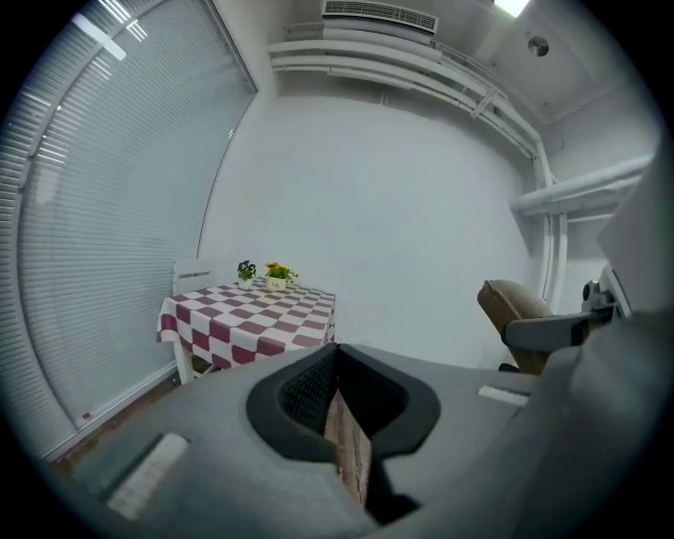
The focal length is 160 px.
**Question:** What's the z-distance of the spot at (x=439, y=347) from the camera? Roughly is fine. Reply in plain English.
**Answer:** The camera depth at the spot at (x=439, y=347) is 127 centimetres.

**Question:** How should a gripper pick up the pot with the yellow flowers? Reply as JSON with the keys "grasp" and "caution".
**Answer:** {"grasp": "hold the sides of the pot gently and keep it upright", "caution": "avoid squeezing the flowers or dragging the tablecloth"}

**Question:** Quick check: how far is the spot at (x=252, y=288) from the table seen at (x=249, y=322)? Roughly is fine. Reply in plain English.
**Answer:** The distance of the spot at (x=252, y=288) from the table seen at (x=249, y=322) is about 41 centimetres.

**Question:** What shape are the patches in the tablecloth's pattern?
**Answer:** Squares, or checks

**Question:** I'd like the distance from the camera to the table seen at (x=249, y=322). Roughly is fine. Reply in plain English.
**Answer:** The depth of the table seen at (x=249, y=322) is 47 centimetres.

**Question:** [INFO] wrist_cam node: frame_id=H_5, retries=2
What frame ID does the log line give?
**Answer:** H_5

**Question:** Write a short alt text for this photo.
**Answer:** A wide fisheye view of a white room with a cloth-covered table, potted flowers and a window with closed blinds.

